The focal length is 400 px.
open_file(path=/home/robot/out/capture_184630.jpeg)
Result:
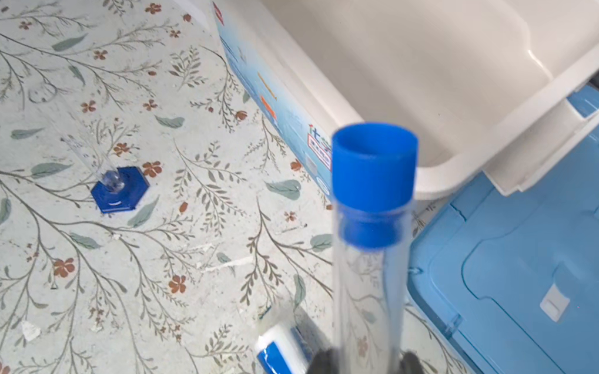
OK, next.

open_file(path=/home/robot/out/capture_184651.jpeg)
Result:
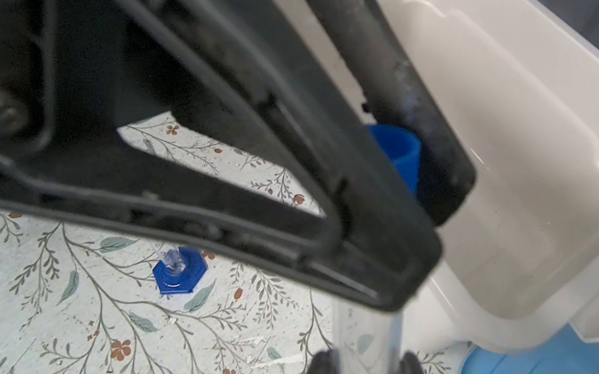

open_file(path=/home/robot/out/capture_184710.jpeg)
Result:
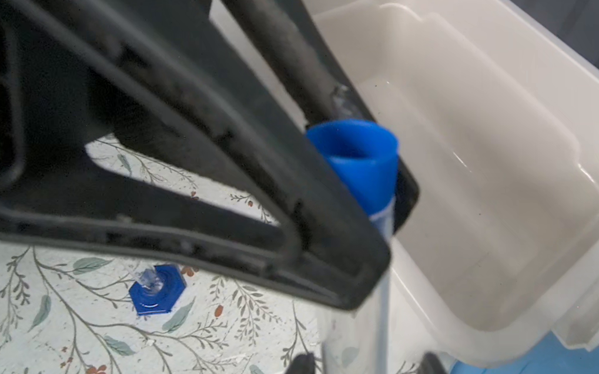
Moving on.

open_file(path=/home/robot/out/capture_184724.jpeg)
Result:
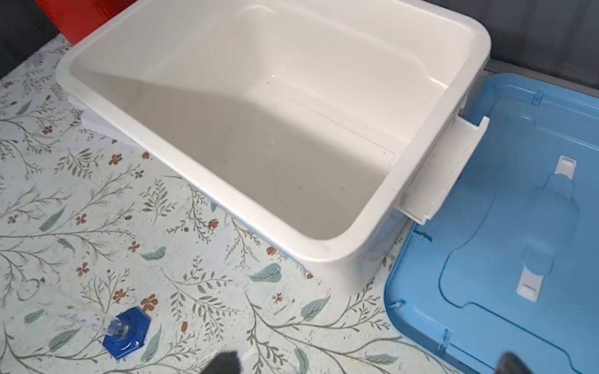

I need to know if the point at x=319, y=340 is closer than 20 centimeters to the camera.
No
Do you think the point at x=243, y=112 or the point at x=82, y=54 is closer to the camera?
point at x=82, y=54
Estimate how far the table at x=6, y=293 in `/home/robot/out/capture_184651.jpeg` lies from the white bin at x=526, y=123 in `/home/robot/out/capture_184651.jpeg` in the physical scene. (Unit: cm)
48.2
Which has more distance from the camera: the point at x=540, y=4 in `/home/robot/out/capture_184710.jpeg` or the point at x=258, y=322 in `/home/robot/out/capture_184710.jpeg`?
point at x=540, y=4 in `/home/robot/out/capture_184710.jpeg`
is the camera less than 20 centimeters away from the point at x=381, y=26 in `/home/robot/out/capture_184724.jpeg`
No
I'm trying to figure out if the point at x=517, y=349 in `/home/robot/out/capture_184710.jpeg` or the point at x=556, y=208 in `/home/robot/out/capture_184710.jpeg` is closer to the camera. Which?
point at x=517, y=349 in `/home/robot/out/capture_184710.jpeg`
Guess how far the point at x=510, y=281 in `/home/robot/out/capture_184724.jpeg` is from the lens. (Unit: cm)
35.8
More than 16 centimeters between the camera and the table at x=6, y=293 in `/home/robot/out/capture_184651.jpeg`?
Yes
